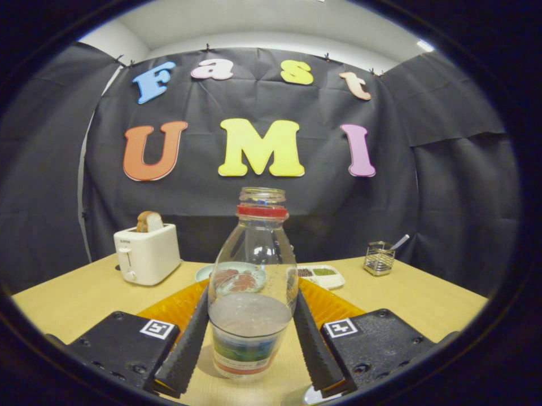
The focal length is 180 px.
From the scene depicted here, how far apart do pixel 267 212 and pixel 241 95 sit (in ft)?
2.84

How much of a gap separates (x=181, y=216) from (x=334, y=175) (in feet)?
2.16

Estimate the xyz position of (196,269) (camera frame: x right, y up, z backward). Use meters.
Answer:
(-0.246, -0.262, -0.540)

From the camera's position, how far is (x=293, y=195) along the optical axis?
2.361 ft

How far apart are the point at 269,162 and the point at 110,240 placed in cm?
84.9

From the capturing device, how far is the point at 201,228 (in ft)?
2.15

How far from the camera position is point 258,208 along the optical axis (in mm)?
98

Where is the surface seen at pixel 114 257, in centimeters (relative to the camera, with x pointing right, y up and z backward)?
(-62.5, -25.9, -49.3)

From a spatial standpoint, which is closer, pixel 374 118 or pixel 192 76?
pixel 192 76

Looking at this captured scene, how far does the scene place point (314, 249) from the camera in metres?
0.73

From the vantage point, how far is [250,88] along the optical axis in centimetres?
72.0

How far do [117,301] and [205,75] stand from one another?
1.15 meters

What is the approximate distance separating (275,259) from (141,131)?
896 mm

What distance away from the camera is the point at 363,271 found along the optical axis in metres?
0.54

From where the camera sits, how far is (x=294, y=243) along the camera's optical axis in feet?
2.35

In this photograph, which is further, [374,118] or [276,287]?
[374,118]

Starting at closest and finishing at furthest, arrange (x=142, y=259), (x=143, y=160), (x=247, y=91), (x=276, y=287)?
(x=276, y=287), (x=142, y=259), (x=143, y=160), (x=247, y=91)

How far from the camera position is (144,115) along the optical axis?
2.044ft

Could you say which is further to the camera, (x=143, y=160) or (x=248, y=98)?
(x=248, y=98)

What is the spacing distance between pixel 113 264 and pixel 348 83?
156.7 cm

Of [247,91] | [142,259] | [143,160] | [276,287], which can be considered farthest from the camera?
[247,91]

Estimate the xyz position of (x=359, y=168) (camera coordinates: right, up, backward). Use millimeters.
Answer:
(414, 183, -759)

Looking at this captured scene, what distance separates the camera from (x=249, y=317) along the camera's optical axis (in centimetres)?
7.7
